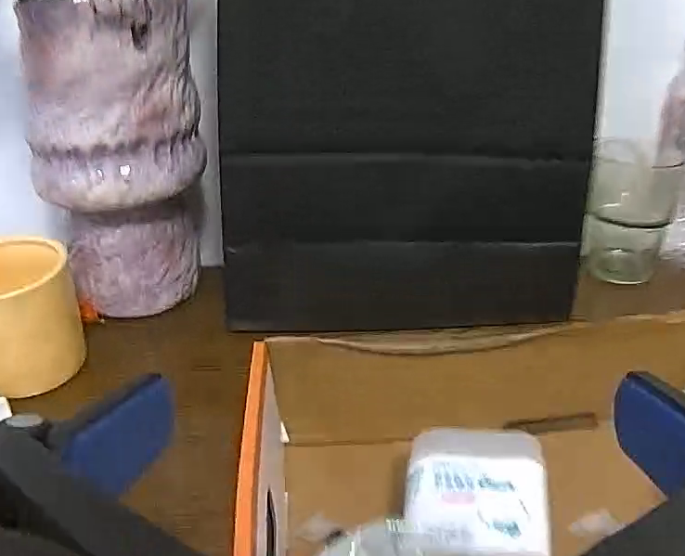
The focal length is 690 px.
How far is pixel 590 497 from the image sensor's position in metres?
0.33

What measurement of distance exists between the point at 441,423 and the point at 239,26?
0.26 metres

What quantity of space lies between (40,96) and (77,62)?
0.04 metres

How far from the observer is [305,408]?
370 millimetres

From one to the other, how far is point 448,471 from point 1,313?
0.898 feet

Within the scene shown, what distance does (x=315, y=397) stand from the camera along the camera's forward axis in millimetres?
366

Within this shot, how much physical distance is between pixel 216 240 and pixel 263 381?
265 millimetres

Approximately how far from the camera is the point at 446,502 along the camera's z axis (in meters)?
0.28

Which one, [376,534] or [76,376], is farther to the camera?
[76,376]

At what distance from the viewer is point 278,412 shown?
1.213 ft

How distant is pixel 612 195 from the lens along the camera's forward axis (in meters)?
0.54

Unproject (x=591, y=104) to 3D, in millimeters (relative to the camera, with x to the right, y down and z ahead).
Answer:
(162, -112, 422)

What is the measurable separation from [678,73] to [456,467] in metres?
0.41

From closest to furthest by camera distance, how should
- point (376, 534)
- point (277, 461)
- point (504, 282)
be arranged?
point (376, 534)
point (277, 461)
point (504, 282)

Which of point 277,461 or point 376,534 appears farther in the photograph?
point 277,461

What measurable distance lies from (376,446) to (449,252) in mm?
156

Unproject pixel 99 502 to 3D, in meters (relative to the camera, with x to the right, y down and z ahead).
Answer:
(-0.029, 0.027, 0.075)

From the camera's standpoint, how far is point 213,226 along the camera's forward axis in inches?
22.11

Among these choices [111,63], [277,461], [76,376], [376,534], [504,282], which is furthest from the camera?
[504,282]

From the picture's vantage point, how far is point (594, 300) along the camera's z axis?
521mm

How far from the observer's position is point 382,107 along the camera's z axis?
0.43 metres

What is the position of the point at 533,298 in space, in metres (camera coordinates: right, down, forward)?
(0.136, 0.016, 0.486)

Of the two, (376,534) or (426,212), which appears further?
(426,212)
